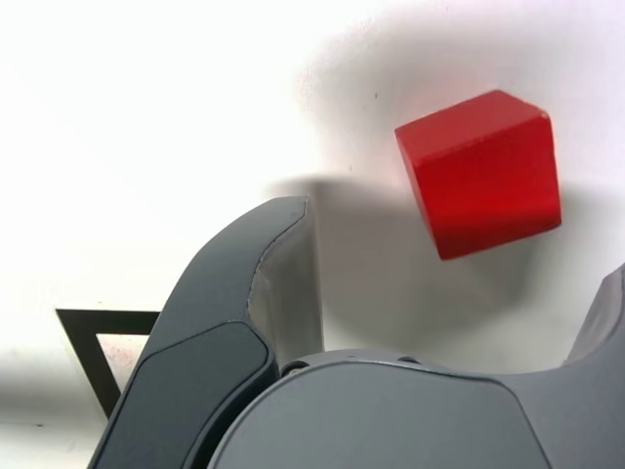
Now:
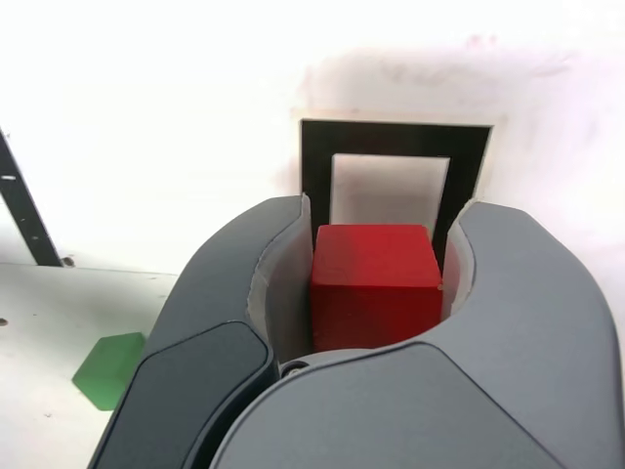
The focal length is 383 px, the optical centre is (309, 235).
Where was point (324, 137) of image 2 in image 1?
[82, 321]
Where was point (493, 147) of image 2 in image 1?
hidden
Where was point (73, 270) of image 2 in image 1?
out of view
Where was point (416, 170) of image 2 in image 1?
hidden
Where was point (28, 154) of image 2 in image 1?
out of view
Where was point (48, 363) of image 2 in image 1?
out of view
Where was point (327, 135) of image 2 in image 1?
[84, 320]
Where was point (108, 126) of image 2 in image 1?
out of view
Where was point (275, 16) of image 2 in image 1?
[0, 235]
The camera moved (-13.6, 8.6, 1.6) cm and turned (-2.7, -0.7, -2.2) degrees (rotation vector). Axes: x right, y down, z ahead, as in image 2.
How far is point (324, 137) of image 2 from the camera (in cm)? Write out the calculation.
Match in image 1: (82, 321)
Lens distortion: small
Without the rotation = (82, 321) rotated by (2.7, 0.7, 2.2) degrees = (88, 293)
Parallax in x = 88 - 324 = -236 px
Pixels from centre = 88 - 309 = -221 px
Depth = (focal length · move right - pixels from centre · move ahead) / parallax = (383 · (-13.6) - (-221) · 1.6) / (-236) = (-5208.8 - (-353.6)) / (-236) = -4855.2 / (-236) = 20.6 cm
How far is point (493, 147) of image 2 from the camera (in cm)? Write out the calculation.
Match in image 1: hidden, so can't triangulate
Estimated depth ≈ 19.8 cm
